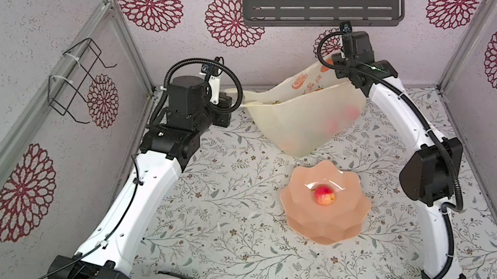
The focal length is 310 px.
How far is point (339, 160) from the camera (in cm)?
103.2
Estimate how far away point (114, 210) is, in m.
0.45
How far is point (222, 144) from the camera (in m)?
1.07
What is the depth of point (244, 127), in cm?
111.5
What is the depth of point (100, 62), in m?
0.87
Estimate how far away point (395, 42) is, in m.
1.13
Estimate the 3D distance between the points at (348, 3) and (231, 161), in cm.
61.8
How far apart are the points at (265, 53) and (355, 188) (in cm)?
58.0
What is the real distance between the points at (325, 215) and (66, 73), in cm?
76.8
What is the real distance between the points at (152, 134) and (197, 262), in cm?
46.3
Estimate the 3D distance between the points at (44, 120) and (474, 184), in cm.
119.0
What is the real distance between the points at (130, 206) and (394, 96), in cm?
52.3
